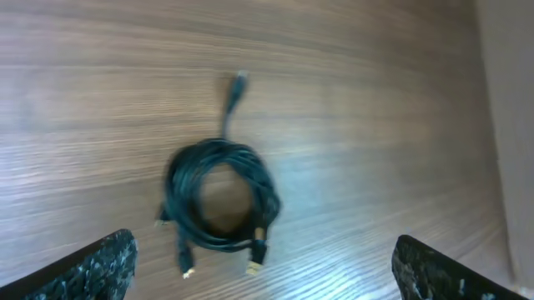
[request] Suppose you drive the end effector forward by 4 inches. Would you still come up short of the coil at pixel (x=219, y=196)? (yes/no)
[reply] yes
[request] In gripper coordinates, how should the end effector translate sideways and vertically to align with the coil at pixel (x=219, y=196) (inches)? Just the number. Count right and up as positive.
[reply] (-2.1, -4.1)
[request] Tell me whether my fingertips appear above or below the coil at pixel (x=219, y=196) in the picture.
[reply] below
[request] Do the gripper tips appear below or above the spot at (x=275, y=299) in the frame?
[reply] above
